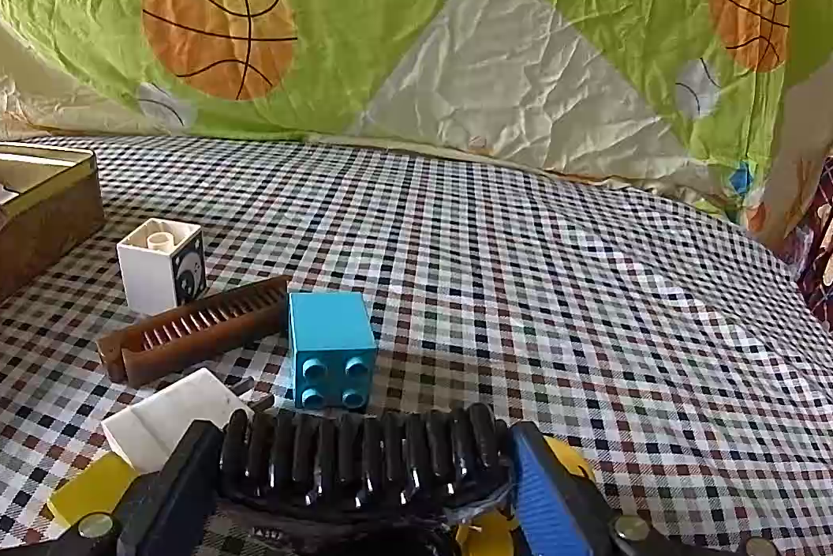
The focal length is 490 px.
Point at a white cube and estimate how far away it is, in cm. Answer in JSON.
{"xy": [164, 253], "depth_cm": 20.4}
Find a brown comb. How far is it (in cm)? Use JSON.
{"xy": [195, 332], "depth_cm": 20.4}
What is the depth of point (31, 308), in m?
0.224
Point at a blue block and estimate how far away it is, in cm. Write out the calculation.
Pixel: (330, 332)
Opposite edges: (291, 351), (376, 350)
Apparent size = √((376 − 291)² + (351 − 350)²) = 85 px
Physical size ≈ 3.2 cm
Depth = focal length × physical size / apparent size = 490 × 3.2 / 85 = 18.4 cm
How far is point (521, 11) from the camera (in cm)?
36.6
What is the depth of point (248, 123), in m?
0.452
